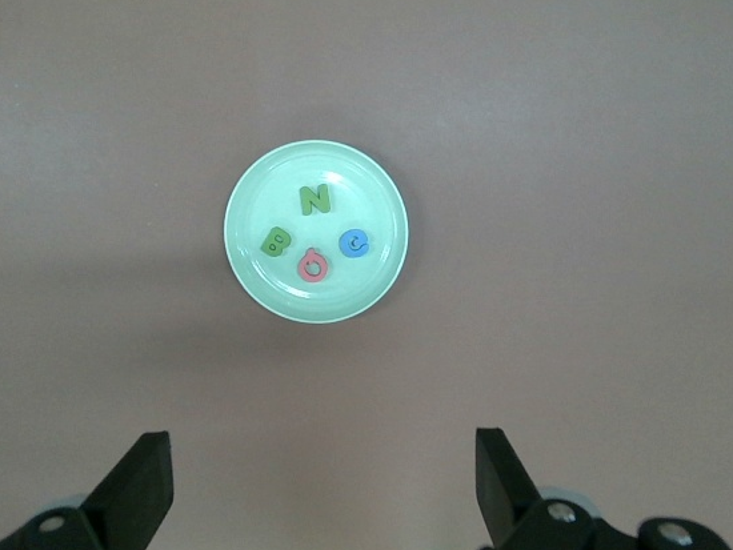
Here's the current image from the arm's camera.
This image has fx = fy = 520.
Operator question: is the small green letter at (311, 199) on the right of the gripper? no
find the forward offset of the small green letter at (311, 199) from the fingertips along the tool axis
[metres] Around 0.416 metres to go.
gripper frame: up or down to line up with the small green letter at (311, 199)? Go up.
